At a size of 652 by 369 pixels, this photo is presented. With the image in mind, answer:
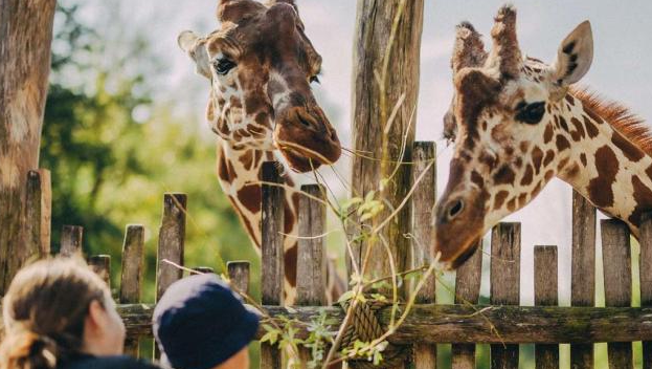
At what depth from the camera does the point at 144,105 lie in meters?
22.9

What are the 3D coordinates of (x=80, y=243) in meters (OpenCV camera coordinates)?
(-1.29, 0.31, 4.31)

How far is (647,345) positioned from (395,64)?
1795 millimetres

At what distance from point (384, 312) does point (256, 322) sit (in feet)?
4.65

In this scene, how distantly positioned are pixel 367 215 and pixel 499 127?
48.5 inches

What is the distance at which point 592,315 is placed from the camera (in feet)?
12.8

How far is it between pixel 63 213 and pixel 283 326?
14.0m

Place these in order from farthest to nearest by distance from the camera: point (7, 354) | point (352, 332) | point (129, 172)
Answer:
point (129, 172) > point (352, 332) > point (7, 354)

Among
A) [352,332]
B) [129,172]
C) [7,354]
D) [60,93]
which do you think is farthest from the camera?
[129,172]

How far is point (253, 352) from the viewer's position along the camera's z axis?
21260 millimetres

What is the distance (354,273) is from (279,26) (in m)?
1.72

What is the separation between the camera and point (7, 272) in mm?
4288

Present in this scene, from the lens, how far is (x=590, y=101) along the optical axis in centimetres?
449

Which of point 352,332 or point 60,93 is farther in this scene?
point 60,93

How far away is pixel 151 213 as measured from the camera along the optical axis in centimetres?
2066

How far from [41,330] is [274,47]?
9.12 ft

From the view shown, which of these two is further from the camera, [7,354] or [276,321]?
[276,321]

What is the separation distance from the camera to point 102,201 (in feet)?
66.2

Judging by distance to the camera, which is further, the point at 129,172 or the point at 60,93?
the point at 129,172

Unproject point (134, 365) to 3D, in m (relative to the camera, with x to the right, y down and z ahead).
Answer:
(-0.48, 0.45, 2.07)

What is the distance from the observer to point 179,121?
25.1 m

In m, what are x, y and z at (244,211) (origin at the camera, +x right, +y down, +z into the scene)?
(-0.51, 0.17, 5.23)

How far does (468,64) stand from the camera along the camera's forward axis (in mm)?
4284
